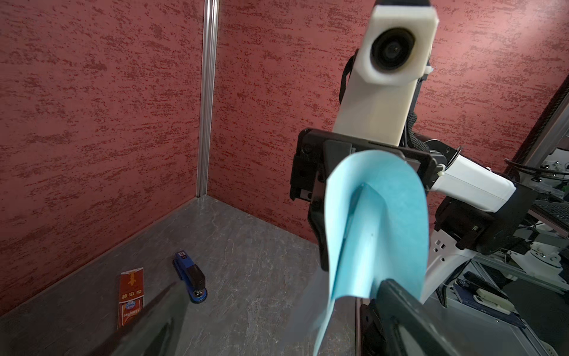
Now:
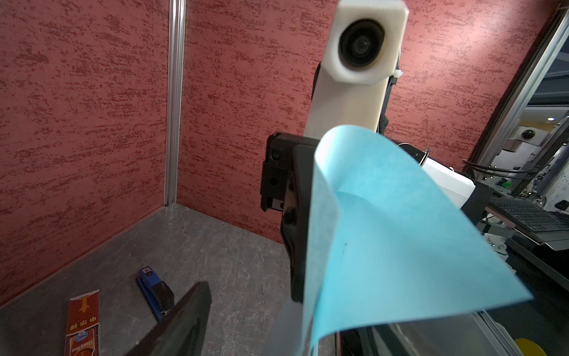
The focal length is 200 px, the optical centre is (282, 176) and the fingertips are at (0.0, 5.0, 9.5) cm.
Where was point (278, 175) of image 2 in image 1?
[308, 167]
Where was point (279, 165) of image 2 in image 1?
[310, 158]
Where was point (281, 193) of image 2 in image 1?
[310, 184]
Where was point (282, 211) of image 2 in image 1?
[309, 200]
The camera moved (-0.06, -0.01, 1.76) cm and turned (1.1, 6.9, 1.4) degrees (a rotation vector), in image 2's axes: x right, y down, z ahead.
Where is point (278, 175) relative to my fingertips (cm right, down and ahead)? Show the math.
Same point in image 1: (308, 167)
Lens distortion: small
With the camera's turn undone = (308, 167) rotated by (-1.1, -6.9, -1.4) degrees = (284, 171)
Shift in x = 284 - 278 = 6 px, too small to triangulate
Estimated depth: about 15.3 cm
Right of the camera = (x - centre x) * depth / focal length = (278 - 282) * 15.3 / 200 = -0.3 cm
Down from the camera = (y - centre y) * depth / focal length = (175 - 176) * 15.3 / 200 = -0.1 cm
From the fingertips = (right, down, depth) - fingertips = (-0.3, -0.1, 15.3) - (0.0, 5.0, 9.5) = (-0.3, -5.1, 5.8) cm
Between the fingers? no
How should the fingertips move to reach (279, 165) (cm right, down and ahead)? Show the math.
Same point in image 1: (310, 158)
Lens distortion: small
With the camera's turn undone = (310, 158) rotated by (-1.1, -6.9, -1.4) degrees = (285, 162)
Shift in x = 285 - 279 = 6 px, too small to triangulate
Estimated depth: about 14.8 cm
Right of the camera = (x - centre x) * depth / focal length = (279 - 282) * 14.8 / 200 = -0.2 cm
Down from the camera = (y - centre y) * depth / focal length = (165 - 176) * 14.8 / 200 = -0.8 cm
From the fingertips = (right, down, depth) - fingertips = (-0.2, -0.8, 14.8) - (0.0, 5.0, 9.5) = (-0.2, -5.8, 5.3) cm
Between the fingers? no
